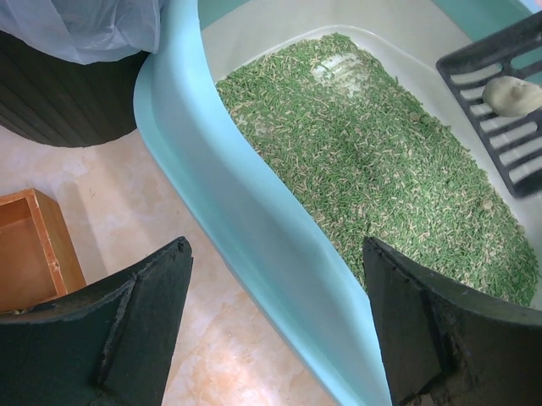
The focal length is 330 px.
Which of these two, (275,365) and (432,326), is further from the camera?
(275,365)

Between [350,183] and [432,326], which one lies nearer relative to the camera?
[432,326]

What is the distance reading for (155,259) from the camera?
4.47 inches

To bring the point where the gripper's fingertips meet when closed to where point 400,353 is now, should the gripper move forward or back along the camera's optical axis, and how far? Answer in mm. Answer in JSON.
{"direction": "back", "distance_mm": 47}

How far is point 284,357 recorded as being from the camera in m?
0.305

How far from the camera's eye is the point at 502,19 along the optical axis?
28.3 cm

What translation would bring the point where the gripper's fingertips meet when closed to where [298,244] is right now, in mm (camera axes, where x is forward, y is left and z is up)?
(27, -11, -3)

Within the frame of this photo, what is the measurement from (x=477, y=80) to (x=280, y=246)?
16.0cm

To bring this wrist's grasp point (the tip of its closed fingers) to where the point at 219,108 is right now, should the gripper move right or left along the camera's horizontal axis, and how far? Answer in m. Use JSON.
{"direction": "left", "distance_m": 0.031}

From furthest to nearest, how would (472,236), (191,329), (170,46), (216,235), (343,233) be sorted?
(472,236), (343,233), (191,329), (216,235), (170,46)

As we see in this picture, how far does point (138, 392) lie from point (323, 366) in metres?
0.155

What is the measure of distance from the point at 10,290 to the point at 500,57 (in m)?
0.403

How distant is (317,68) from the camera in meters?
0.387

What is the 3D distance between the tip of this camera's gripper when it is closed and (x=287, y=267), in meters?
0.049

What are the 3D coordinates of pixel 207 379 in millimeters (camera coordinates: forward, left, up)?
(288, 60, -155)

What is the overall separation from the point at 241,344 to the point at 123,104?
0.235 m

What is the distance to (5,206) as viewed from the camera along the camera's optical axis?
254mm

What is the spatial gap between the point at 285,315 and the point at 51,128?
0.787 ft

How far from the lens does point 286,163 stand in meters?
0.341

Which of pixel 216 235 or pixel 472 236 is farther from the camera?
pixel 472 236

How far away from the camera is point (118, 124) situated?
0.302 meters

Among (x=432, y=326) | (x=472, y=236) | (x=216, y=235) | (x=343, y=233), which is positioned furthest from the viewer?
(x=472, y=236)

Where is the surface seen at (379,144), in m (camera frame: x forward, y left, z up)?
(0.345, -0.109, 0.062)

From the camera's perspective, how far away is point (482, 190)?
15.06 inches

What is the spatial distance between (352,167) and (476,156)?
16.9cm

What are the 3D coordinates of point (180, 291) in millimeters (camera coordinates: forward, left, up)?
(132, 38, -35)

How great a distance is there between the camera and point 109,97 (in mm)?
255
